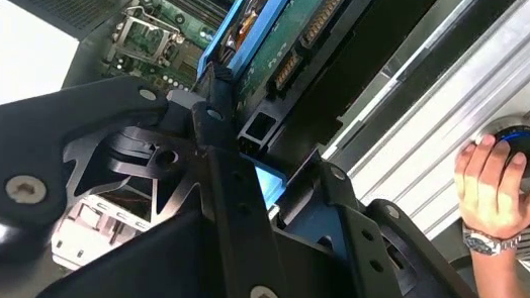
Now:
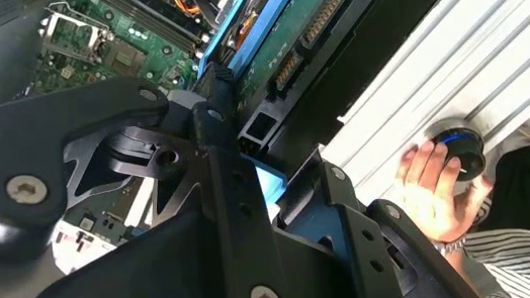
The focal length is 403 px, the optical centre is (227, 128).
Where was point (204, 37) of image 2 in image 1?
hidden
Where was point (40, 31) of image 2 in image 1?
[115, 35]
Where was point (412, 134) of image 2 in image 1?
[469, 132]
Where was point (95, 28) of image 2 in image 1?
[166, 32]
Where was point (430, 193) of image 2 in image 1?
[493, 188]
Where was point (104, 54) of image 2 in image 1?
[172, 57]
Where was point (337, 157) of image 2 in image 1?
[394, 155]
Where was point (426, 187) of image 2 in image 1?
[488, 182]
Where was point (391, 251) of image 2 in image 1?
on the gripper
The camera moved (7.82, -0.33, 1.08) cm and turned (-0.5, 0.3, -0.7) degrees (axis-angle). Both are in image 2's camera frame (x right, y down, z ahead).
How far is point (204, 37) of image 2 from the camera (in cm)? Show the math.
Match in image 1: hidden, so can't triangulate
Depth ≈ 43.3 cm
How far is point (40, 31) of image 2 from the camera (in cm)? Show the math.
Match in image 1: (115, 35)
Lens distortion: small
With the camera's turn undone = (115, 35) rotated by (0.5, -0.3, 0.7) degrees = (114, 30)
Shift in x = 114 − 40 = 74 px
Pixels from centre = 114 − 227 = -113 px
Depth = (focal length × move right − pixels from centre × move ahead) ÷ shift = (403 × 7.82 − (-113) × 1.08) ÷ 74 = (3151.46 − (-122.04)) ÷ 74 = 3273.5 ÷ 74 = 44.2 cm
